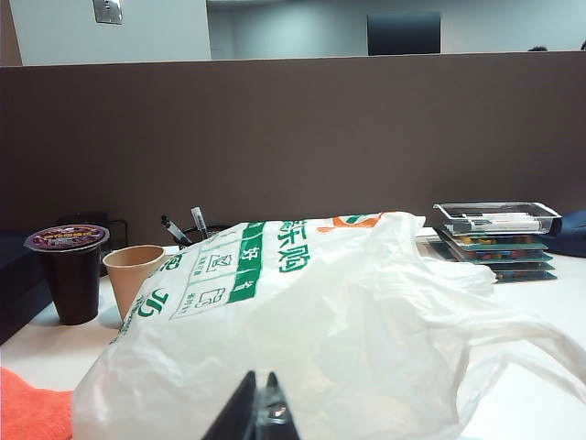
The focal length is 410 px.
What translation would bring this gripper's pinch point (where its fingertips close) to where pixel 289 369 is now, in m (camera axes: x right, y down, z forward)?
(0.002, 0.063, 0.188)

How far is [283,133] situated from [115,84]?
287 millimetres

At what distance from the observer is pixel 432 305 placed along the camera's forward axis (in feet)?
0.81

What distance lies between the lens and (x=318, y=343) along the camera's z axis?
287 millimetres

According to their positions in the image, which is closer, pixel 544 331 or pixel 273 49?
pixel 544 331

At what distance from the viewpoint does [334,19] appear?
16.308 feet

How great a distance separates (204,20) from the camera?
233.2 cm

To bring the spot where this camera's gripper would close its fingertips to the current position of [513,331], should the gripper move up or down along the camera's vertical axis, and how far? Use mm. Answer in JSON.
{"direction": "down", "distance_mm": 22}

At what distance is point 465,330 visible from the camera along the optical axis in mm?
232

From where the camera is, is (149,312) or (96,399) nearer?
(96,399)

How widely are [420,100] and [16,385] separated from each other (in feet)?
2.35

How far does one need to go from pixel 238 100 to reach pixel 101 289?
14.99 inches

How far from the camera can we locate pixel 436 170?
79.5 centimetres

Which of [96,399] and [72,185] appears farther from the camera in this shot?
[72,185]

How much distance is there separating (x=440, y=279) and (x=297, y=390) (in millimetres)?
121

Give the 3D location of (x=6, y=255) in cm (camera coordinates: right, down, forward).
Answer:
(-39.1, 4.5, 55.4)

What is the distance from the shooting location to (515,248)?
643mm

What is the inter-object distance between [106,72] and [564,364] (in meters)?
0.72

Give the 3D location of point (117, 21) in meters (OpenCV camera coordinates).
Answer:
(-0.863, -0.940, 1.969)

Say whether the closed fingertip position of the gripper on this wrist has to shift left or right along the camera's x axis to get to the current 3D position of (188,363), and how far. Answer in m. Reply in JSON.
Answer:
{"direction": "left", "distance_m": 0.062}

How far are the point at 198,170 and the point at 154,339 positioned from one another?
1.663 feet

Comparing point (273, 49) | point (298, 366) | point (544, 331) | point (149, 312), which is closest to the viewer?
point (544, 331)

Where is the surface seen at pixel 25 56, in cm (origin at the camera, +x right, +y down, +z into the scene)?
(-111.8, -66.8, 168.6)

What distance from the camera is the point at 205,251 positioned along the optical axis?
0.39 meters

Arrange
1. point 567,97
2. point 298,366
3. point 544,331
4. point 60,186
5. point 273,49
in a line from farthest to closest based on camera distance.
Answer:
point 273,49
point 567,97
point 60,186
point 298,366
point 544,331

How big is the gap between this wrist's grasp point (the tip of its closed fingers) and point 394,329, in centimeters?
17.9

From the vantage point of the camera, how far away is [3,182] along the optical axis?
2.329 feet
